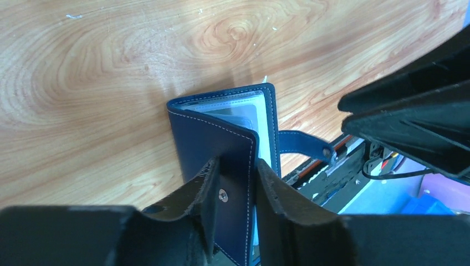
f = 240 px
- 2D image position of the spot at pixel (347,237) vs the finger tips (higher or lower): lower
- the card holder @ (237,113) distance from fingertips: 5.3 centimetres
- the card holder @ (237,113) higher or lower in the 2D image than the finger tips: higher
